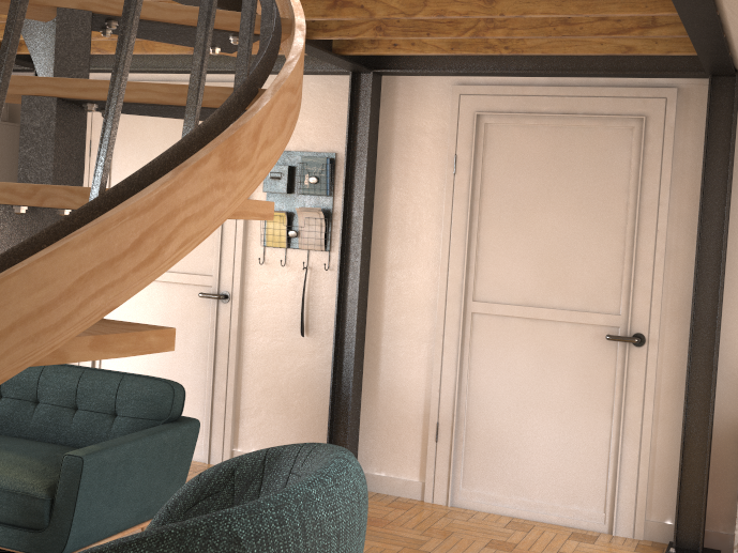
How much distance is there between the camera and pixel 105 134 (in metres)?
1.55

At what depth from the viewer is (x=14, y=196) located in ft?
5.76

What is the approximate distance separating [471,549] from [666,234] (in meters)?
1.83

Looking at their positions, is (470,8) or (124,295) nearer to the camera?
(124,295)

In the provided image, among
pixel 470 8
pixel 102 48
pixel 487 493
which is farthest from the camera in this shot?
pixel 102 48

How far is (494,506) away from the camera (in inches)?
201

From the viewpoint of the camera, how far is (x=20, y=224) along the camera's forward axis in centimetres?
194

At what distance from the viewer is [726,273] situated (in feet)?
15.1

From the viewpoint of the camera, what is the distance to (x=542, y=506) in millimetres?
5002

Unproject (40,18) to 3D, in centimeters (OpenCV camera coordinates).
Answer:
(-81, -64, 239)

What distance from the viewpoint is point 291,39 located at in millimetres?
2315

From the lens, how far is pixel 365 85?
528cm

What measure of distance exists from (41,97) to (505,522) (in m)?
3.66

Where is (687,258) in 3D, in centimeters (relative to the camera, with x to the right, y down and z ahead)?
(160, -9, 467)

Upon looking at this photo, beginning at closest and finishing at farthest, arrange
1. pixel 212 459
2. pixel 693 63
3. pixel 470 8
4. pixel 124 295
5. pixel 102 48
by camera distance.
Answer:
pixel 124 295
pixel 470 8
pixel 693 63
pixel 102 48
pixel 212 459

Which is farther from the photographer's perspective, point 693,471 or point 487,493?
point 487,493

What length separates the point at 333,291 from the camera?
18.0 feet

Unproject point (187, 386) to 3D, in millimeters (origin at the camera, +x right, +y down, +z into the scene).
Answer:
(-1101, 673, 5908)

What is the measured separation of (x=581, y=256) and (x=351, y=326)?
1346mm

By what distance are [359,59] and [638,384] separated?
2.28 metres

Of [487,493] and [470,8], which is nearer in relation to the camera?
[470,8]

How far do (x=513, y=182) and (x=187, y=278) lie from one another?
212cm

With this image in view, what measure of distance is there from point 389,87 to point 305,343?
156 cm
